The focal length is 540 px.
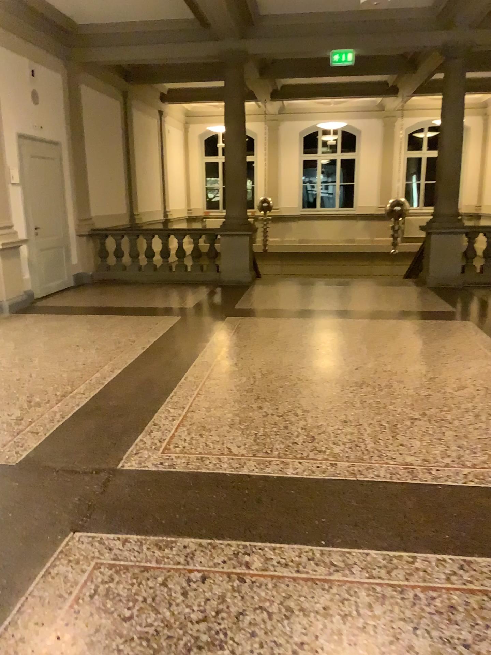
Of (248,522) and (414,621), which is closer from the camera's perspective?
(414,621)

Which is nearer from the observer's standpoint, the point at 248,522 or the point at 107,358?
the point at 248,522

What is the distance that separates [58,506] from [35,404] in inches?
55.0

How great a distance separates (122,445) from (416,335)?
3.01 meters

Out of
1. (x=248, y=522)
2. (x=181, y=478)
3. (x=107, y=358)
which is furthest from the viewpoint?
(x=107, y=358)

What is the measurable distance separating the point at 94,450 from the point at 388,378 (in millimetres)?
2199

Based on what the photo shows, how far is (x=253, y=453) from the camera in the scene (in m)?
2.99

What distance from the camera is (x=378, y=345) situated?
4762mm

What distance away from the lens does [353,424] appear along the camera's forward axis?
3326mm

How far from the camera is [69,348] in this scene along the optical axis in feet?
16.2

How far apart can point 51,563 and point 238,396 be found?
1.89 metres

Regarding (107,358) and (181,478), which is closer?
(181,478)

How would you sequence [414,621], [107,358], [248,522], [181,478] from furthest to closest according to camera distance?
[107,358] → [181,478] → [248,522] → [414,621]

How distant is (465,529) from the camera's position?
2252mm

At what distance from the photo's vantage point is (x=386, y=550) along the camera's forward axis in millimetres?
2139

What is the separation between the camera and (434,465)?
278cm

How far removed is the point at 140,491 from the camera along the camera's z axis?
8.48 feet

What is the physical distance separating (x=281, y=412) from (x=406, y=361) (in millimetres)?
1403

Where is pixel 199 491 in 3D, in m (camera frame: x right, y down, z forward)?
(-0.21, 0.81, 2.58)

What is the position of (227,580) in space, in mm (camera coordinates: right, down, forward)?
(-62, 957, 2002)

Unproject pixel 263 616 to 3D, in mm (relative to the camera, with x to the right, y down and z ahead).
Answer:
(63, 992, 1824)

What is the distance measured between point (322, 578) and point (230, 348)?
9.60ft

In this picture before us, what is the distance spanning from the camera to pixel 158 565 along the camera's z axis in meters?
2.08
